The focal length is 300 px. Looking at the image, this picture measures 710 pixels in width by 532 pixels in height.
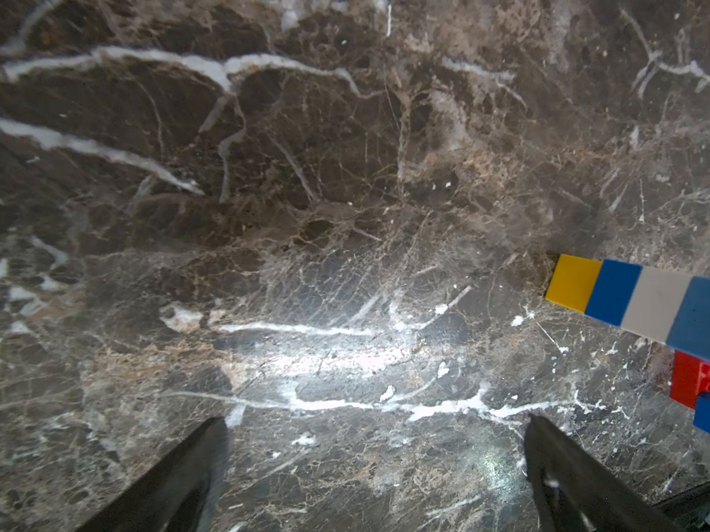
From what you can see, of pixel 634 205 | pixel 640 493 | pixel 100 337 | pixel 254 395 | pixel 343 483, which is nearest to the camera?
pixel 100 337

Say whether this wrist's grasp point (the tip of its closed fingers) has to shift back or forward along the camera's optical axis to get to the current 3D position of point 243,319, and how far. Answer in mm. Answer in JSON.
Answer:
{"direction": "forward", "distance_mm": 56}

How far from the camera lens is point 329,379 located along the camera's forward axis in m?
0.170

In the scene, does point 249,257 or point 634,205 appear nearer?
point 249,257

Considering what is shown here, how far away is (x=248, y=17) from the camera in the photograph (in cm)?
12.8

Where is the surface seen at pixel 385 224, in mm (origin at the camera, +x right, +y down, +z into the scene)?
(17, -21, 161)

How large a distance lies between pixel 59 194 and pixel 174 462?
111mm

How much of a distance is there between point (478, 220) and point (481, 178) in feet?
0.076

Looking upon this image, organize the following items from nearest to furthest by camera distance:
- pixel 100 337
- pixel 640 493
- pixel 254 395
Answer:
pixel 100 337 < pixel 254 395 < pixel 640 493

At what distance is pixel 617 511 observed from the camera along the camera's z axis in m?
0.057

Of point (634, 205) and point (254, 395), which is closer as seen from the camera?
point (254, 395)

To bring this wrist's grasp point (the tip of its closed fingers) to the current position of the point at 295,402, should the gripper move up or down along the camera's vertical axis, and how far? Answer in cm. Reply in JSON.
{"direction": "down", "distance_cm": 2.0}

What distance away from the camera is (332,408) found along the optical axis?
0.174 m

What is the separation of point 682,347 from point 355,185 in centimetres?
16.3

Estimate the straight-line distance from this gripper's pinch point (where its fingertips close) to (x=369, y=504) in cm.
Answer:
14.0

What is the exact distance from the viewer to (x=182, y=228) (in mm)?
137

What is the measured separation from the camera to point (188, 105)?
0.423ft

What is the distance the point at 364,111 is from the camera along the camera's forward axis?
147 mm

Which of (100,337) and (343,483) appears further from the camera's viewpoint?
(343,483)

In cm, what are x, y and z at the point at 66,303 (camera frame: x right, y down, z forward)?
(-11.9, 1.4, 13.2)

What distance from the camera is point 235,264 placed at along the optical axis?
0.145m

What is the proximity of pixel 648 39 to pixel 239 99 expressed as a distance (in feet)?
0.858

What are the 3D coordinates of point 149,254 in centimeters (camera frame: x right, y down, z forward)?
(-8.8, -0.5, 13.6)

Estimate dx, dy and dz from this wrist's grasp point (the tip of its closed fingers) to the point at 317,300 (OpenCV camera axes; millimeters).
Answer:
(-26, -33, 64)

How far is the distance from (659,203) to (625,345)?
112 mm

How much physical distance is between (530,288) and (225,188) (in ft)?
0.640

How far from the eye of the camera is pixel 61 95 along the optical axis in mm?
118
